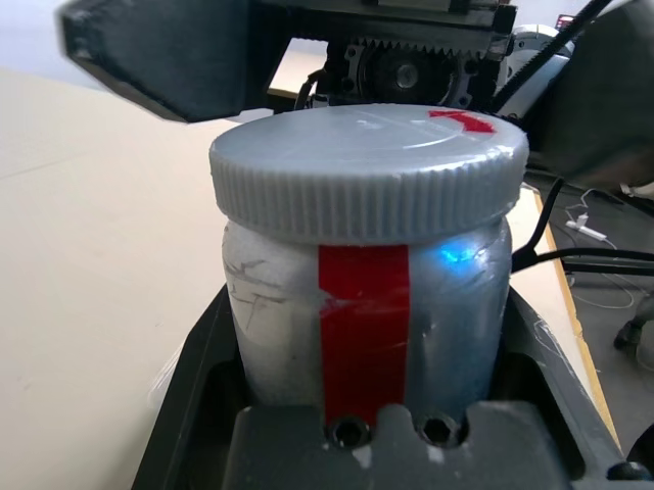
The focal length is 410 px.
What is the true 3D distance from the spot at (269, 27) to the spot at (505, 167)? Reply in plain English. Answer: 9.1cm
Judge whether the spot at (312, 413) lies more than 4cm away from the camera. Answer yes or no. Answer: yes
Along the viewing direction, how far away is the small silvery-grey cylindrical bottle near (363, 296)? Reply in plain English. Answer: Close to 6.3cm.
